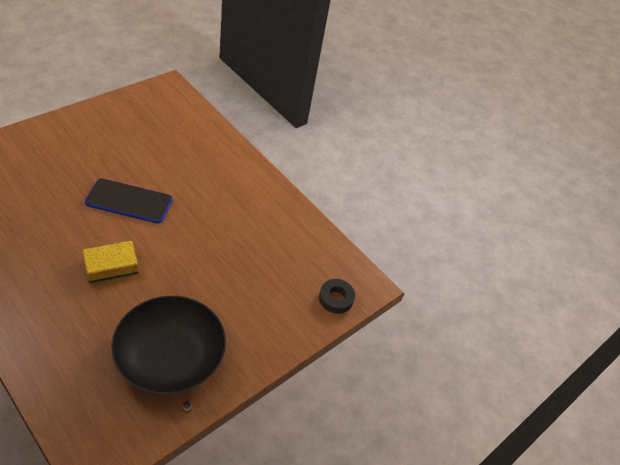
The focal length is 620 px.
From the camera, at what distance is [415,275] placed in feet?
6.704

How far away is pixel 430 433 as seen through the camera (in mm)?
1697

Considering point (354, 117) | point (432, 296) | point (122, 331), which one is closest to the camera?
point (122, 331)

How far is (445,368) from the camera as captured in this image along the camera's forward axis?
1835 mm

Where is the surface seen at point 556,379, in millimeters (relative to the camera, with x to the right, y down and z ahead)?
(738, 439, 1868)

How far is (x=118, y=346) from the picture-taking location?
1031 mm

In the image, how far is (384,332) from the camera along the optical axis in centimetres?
188.4

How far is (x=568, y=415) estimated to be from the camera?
1.797 metres

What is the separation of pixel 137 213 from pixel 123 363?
0.340 m

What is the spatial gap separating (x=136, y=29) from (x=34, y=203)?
5.503 ft

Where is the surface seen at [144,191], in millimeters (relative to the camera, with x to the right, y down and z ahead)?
(-340, -85, 1286)

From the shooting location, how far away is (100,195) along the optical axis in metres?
1.260

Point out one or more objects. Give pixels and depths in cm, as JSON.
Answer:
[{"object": "sponge", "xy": [110, 261], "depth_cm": 113.5}, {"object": "phone", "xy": [129, 201], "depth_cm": 126.2}, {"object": "bowl", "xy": [168, 344], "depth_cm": 107.5}]

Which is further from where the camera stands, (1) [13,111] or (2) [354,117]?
(2) [354,117]

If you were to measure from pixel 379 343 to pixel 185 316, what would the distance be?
885 mm

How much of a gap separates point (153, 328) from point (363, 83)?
6.095 ft

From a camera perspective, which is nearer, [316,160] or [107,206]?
[107,206]

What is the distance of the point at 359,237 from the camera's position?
211.4 centimetres
